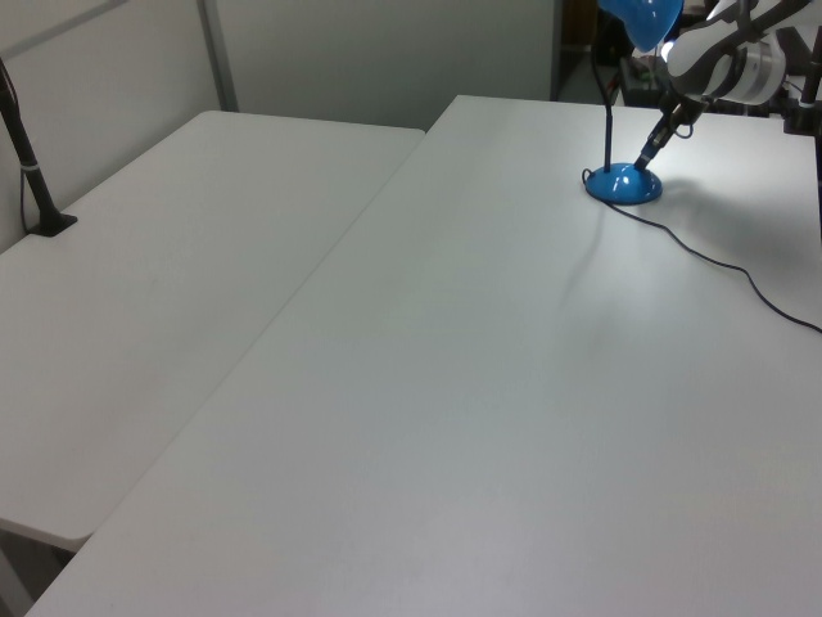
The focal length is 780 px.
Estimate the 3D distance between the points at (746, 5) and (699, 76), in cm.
11.3
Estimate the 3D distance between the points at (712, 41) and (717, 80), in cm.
6.2
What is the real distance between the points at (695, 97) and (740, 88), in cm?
13.2
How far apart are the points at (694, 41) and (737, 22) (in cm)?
7.4
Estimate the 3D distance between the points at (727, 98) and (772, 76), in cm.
6.7
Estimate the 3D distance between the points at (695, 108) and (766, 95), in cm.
14.7
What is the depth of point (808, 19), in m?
1.02
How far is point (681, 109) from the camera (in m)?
1.33
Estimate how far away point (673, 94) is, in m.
1.32
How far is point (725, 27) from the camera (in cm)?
109.5
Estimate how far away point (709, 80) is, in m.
1.15
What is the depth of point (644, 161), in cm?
144.2
